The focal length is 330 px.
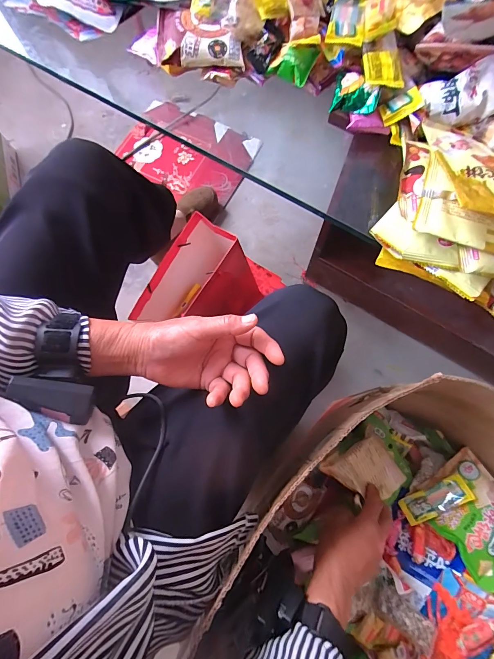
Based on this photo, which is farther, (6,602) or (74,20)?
(74,20)

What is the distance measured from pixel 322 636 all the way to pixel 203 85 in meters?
1.194

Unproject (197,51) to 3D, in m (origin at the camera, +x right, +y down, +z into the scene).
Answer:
(-0.055, -0.312, 0.366)

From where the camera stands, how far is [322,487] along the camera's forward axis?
503 mm

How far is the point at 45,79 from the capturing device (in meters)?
1.014

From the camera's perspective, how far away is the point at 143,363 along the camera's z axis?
1.038 feet

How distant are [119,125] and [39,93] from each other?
27.5cm

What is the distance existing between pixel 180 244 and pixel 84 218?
13.5 centimetres

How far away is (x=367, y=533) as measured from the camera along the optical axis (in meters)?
0.393

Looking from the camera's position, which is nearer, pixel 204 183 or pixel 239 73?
pixel 239 73

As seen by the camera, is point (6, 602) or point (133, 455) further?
point (133, 455)

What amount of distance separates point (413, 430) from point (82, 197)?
572mm

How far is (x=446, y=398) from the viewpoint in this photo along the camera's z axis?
423 mm

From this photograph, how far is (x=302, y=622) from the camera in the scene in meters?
0.316

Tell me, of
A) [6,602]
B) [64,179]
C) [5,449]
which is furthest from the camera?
[64,179]

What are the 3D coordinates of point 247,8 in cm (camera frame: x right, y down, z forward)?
(0.0, -34.1, 34.6)

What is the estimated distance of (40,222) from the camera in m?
0.370

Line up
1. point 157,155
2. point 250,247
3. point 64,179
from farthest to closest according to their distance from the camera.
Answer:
point 157,155 > point 250,247 > point 64,179

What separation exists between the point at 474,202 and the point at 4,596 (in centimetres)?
39.2

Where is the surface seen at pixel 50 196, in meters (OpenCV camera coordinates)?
(-0.215, -0.145, 0.356)

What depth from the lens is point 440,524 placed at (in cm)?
47.3

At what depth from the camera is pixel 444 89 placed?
32.9cm

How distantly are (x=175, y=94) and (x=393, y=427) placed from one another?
110.3 centimetres
